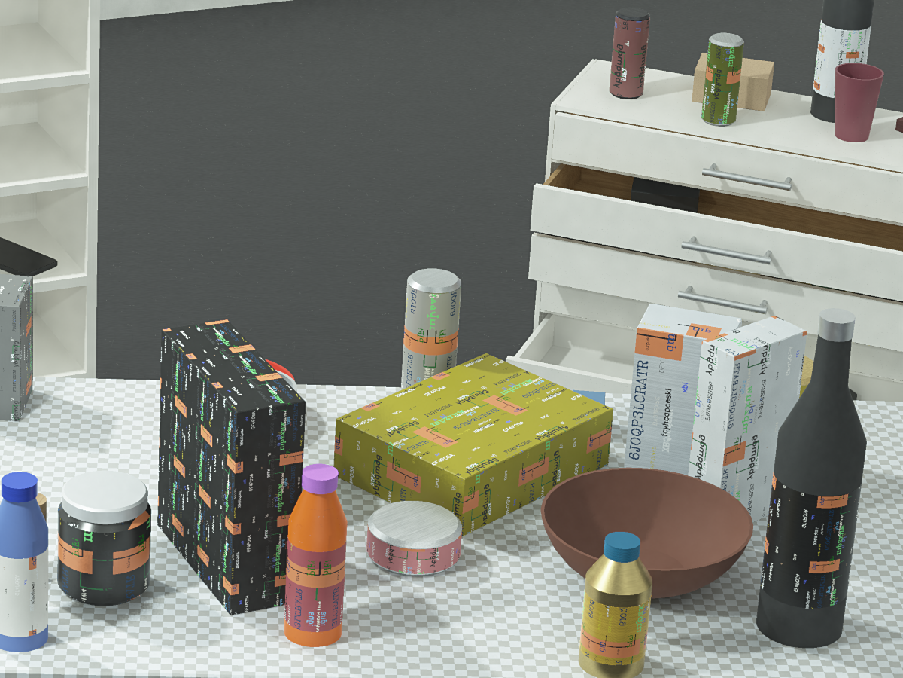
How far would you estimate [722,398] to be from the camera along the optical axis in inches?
111.31

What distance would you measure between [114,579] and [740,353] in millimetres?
596

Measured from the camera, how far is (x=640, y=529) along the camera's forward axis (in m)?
2.862

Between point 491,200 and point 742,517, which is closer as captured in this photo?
point 742,517

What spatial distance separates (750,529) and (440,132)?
310.1 centimetres

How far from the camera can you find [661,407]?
2.920m

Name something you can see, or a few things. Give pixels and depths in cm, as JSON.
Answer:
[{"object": "box", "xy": [228, 462], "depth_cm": 265.3}]

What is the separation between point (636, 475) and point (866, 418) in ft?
1.166

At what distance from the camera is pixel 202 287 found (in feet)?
16.829

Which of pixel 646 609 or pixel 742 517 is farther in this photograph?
pixel 742 517

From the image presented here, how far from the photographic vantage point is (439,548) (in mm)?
2773

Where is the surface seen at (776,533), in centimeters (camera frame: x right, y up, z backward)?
(27.9, -16.7, -268.4)

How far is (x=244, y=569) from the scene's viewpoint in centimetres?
268.9

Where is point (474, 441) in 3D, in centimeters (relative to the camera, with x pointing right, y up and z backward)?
(2.1, -9.5, -289.4)

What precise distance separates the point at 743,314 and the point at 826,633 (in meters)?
2.017

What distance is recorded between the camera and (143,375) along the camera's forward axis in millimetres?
4823

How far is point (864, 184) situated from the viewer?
15.232 feet
